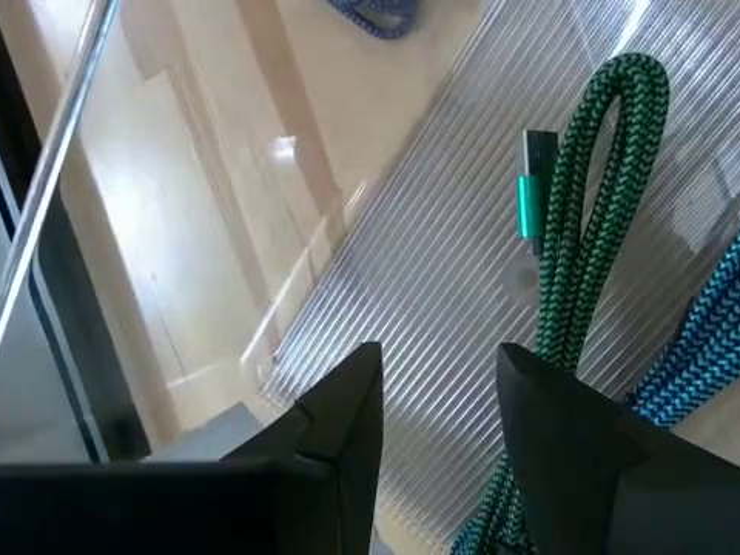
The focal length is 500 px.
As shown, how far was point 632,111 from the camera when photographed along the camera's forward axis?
0.373 ft

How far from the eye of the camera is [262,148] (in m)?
0.193

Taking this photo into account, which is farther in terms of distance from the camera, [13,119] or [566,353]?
[13,119]

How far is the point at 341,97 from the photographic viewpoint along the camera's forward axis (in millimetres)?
175

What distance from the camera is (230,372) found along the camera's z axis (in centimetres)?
22.3

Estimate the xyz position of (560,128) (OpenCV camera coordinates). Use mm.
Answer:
(57, -45, 145)

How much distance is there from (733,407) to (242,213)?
0.183m

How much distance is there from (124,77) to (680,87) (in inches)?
8.22

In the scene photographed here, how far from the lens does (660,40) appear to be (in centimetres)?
13.0

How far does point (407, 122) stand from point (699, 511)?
5.72 inches

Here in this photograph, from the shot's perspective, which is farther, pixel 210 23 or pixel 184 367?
pixel 184 367

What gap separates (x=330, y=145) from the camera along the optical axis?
0.593ft

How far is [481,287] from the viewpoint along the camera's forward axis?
16.6 centimetres

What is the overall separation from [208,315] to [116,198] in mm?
68

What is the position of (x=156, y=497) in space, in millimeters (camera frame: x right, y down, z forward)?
(-15, 16, 36)

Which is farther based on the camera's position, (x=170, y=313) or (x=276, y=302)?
(x=170, y=313)

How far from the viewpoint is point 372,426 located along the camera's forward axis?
0.276 ft
